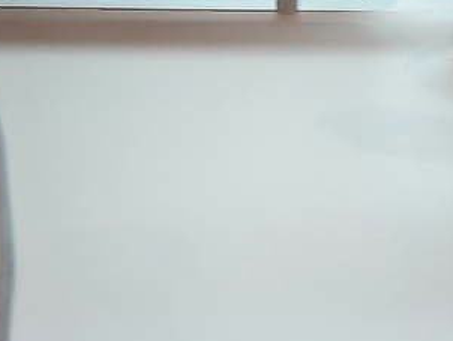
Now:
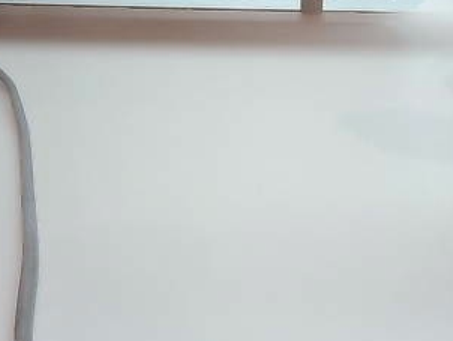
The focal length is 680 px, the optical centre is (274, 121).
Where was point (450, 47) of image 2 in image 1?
[425, 45]
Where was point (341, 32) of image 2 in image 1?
[317, 31]
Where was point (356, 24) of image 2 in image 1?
[331, 24]
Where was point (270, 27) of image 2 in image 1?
[246, 27]
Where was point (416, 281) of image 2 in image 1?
[394, 278]
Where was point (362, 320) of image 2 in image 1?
[342, 317]
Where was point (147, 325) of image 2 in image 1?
[127, 327]
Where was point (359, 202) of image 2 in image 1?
[337, 200]
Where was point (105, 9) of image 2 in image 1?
[79, 11]
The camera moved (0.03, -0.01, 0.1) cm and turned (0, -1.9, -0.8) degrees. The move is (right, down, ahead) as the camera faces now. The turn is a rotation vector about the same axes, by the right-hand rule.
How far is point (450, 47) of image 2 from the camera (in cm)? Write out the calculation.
In image 1: (425, 45)
Lens distortion: small
Without the rotation = (425, 45) rotated by (0, 1.9, 0.8) degrees = (450, 47)
Parallax in x = 450 - 450 = 0 px, too small to triangulate
Estimated depth ≈ 62.7 cm
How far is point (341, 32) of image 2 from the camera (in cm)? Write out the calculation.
In image 1: (317, 31)
Lens distortion: small
Without the rotation = (317, 31) rotated by (0, 1.9, 0.8) degrees = (341, 32)
Parallax in x = 341 - 341 = 0 px, too small to triangulate
Estimated depth ≈ 67.1 cm
